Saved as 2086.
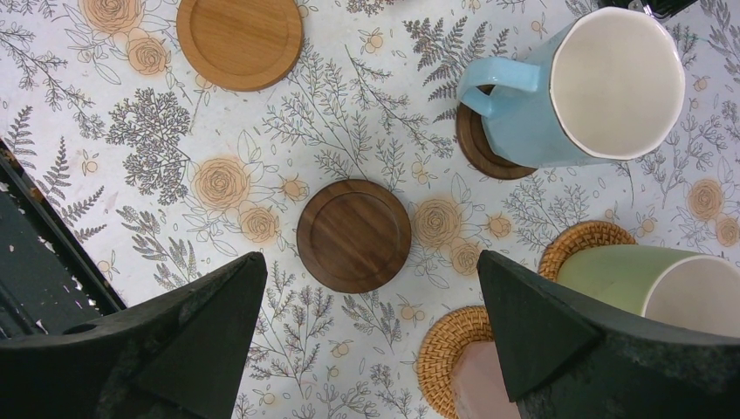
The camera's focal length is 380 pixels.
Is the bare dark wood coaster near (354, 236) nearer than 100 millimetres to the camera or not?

no

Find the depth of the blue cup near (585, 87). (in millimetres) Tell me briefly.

252 millimetres or so.

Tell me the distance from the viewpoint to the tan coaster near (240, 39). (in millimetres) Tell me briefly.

Depth: 278 millimetres.

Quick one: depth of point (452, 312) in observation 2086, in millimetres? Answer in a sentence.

I'd estimate 318 millimetres.

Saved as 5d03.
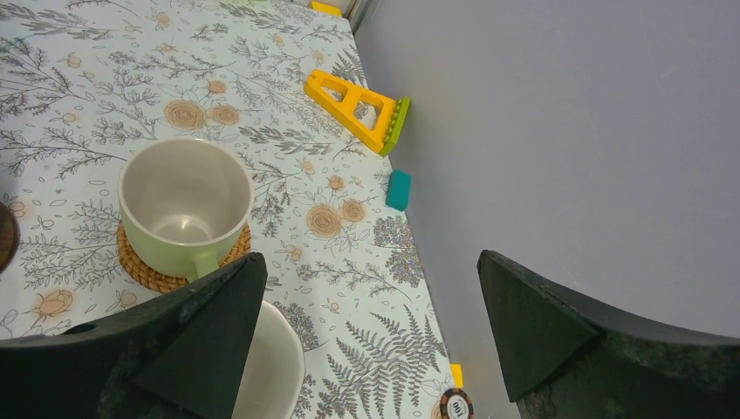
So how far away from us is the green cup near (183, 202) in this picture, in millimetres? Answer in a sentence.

It's 306 millimetres away.

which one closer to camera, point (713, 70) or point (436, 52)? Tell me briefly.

point (713, 70)

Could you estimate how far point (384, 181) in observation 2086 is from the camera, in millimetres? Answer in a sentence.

The camera is 305 millimetres from point (384, 181) in observation 2086.

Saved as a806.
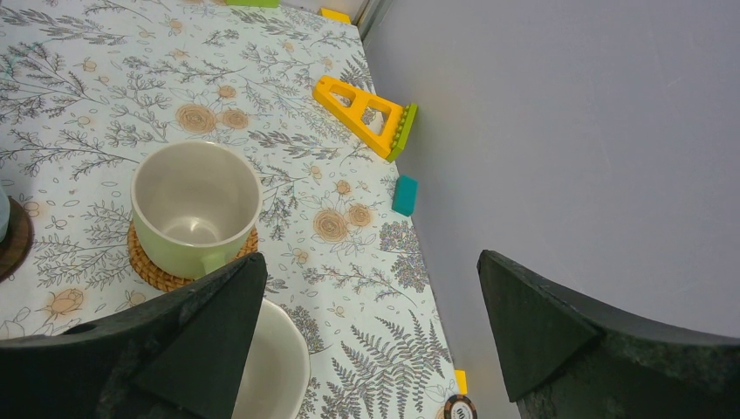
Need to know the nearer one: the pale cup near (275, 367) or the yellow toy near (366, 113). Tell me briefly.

Closer: the pale cup

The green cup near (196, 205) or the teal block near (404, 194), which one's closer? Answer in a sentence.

Pretty sure it's the green cup.

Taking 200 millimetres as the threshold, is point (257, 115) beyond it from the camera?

yes

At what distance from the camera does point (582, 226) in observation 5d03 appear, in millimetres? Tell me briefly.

Looks like 329 millimetres.

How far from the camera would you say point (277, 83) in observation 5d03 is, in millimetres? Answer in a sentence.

The camera is 473 millimetres from point (277, 83) in observation 5d03.

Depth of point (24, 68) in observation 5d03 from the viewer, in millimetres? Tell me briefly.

About 337 millimetres.

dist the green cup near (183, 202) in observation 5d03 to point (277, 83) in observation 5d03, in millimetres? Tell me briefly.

Looks like 230 millimetres.

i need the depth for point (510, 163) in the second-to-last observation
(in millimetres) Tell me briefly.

390 millimetres.

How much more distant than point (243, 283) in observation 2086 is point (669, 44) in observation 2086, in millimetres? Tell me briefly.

By about 80 millimetres.

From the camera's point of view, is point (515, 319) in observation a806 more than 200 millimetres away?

no

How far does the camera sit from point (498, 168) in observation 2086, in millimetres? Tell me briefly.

Somewhere near 312 millimetres.

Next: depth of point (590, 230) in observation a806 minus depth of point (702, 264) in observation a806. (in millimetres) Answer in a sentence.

That's about 66 millimetres.

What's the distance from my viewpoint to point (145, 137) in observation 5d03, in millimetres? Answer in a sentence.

It's roughly 361 millimetres from the lens.

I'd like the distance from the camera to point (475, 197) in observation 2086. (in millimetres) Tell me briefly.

Maybe 317 millimetres.

